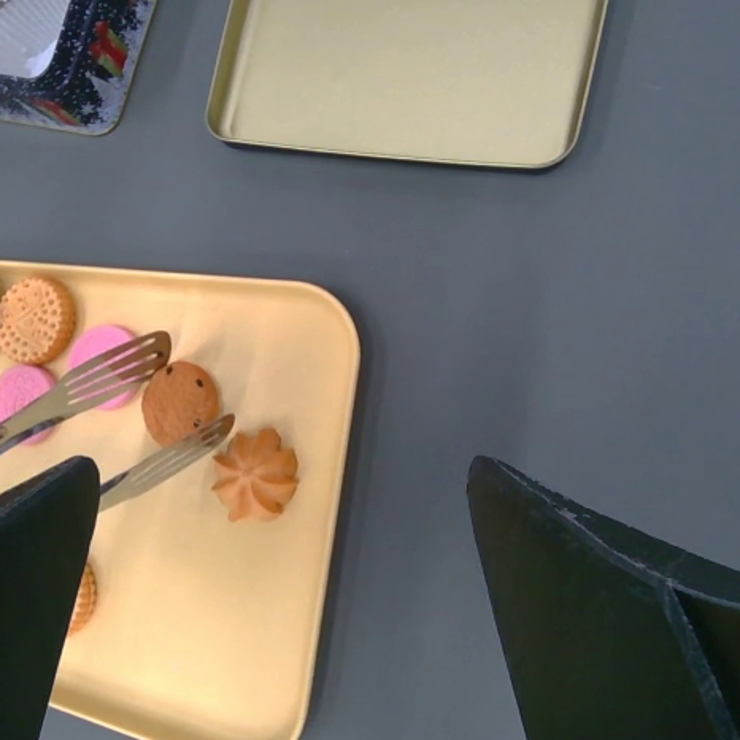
Relative to the brown round cookie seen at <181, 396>, is a rightward gripper move in the camera view a move toward or away from it? Away from
Someone facing the camera is told to glance toward the yellow tray seen at <192, 659>. With 12 o'clock straight ahead, should they glance nearer 9 o'clock or 3 o'clock? 3 o'clock
